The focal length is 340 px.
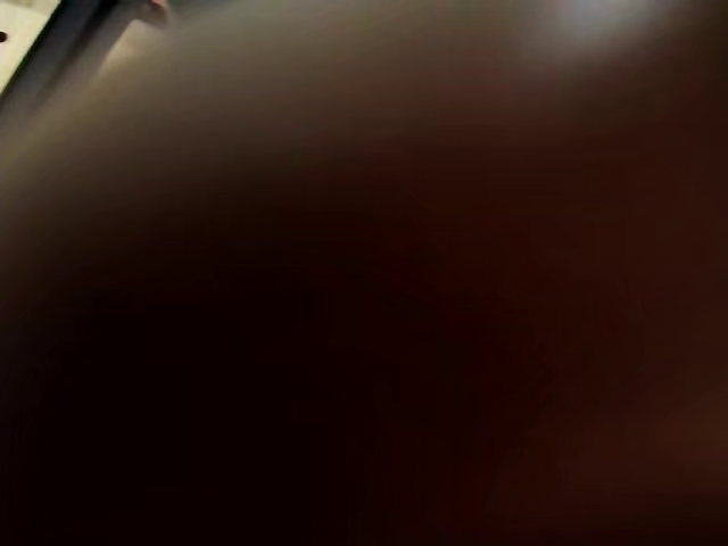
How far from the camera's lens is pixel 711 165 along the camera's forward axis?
77mm

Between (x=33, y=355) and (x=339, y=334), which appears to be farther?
(x=339, y=334)

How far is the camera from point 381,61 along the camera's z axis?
0.301 feet

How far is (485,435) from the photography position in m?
0.105

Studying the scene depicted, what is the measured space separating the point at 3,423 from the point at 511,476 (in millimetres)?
119

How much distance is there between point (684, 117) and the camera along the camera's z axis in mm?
67

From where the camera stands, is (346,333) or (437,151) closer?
(437,151)

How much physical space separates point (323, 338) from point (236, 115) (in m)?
0.071

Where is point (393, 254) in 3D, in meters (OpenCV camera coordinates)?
(0.003, -0.005, 0.058)

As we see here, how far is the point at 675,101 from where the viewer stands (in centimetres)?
5.9

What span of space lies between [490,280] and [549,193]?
17 mm

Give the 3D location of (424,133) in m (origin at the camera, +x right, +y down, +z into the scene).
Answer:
(0.009, -0.027, 0.061)

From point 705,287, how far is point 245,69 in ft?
0.413

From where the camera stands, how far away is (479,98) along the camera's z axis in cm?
5.8

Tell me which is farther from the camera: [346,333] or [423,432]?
[346,333]

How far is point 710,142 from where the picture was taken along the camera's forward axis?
0.253ft

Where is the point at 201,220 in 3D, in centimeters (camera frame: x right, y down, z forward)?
(-3.0, -1.1, 5.9)

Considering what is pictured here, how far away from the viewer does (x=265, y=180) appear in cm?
6.2

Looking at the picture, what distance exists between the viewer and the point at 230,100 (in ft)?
0.341

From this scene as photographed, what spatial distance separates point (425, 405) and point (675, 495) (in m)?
0.045
